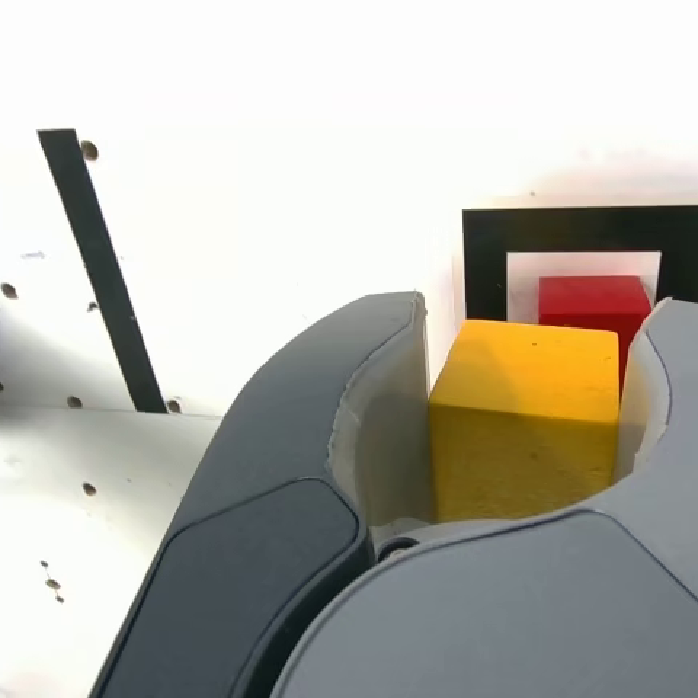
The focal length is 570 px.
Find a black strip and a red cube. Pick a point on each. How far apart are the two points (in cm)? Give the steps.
Black strip: at (61, 144), depth ≈ 25.4 cm
Red cube: at (614, 304), depth ≈ 20.8 cm
Gap in the image plane ≈ 24.6 cm
Depth gap = 25.4 - 20.8 = 4.6 cm
Total distance = √(gap in the image plane² + depth gap²) = √(24.6² + 4.6²) = 25.0 cm
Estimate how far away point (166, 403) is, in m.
0.312
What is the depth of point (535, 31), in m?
0.201
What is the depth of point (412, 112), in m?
0.221
